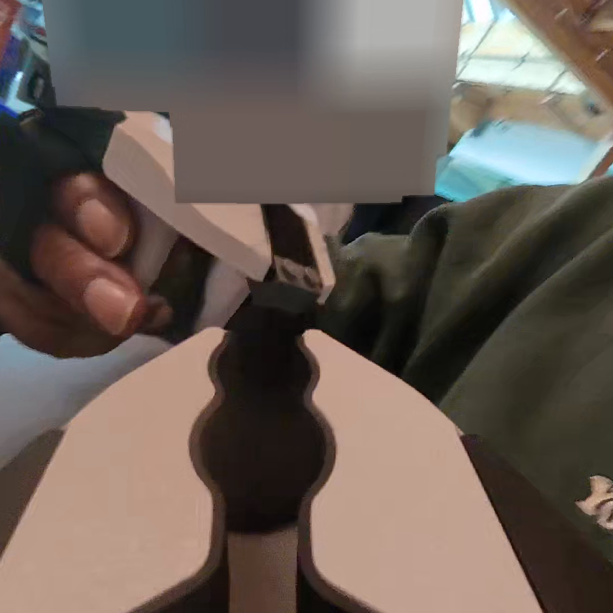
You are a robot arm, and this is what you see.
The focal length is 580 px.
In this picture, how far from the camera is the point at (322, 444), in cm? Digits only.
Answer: 9.1
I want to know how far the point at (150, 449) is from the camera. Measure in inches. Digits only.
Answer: 3.4
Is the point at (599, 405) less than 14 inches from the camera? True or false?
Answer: true
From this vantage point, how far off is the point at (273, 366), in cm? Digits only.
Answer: 15.6
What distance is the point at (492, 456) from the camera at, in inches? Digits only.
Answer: 3.6
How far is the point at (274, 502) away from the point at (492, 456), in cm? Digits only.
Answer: 25.7
